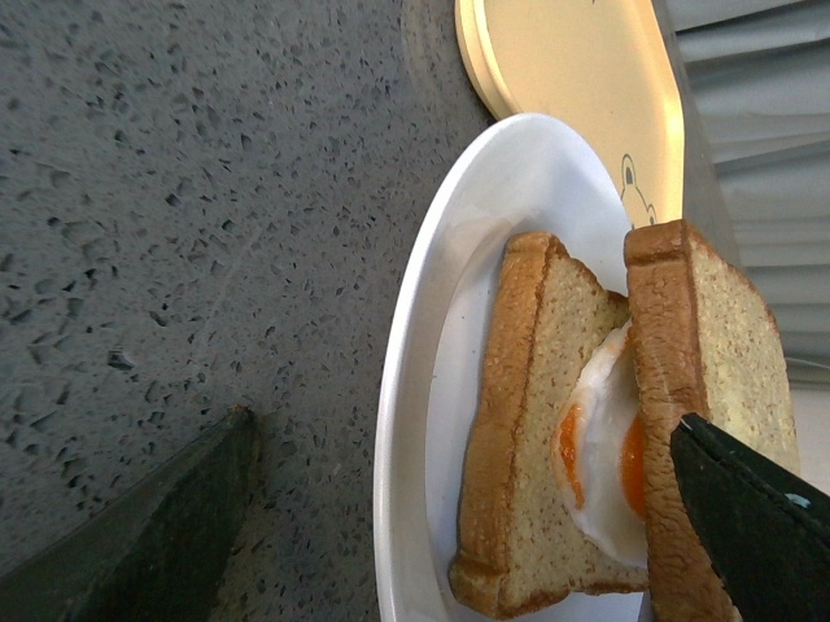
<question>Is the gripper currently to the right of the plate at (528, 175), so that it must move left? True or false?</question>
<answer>False.</answer>
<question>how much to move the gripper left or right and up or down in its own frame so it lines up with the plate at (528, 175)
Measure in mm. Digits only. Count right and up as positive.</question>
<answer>25, 29</answer>
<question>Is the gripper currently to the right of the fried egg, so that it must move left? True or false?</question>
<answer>False.</answer>
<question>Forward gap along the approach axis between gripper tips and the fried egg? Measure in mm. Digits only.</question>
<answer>46</answer>
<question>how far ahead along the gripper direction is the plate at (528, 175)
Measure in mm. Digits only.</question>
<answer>77</answer>
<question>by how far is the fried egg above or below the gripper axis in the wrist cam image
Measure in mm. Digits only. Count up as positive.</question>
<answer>-44</answer>
